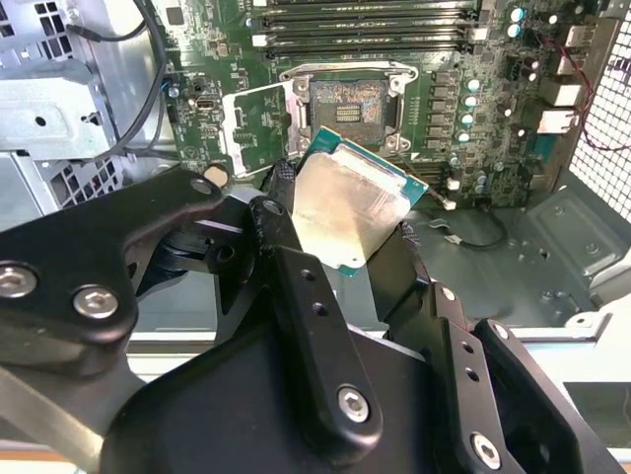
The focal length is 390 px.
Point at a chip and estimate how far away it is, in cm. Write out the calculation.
Pixel: (350, 207)
Endpoints: (296, 177), (391, 233)
Size in the image = √((391 − 296)² + (233 − 177)²) = 110 px
Physical size ≈ 4.2 cm
Distance from the camera = focal length × physical size / size in the image = 390 × 4.2 / 110 = 14.9 cm
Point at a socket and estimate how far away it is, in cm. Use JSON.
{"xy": [347, 104], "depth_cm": 30.0}
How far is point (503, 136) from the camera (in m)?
0.315
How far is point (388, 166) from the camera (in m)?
0.139
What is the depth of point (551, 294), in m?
0.261
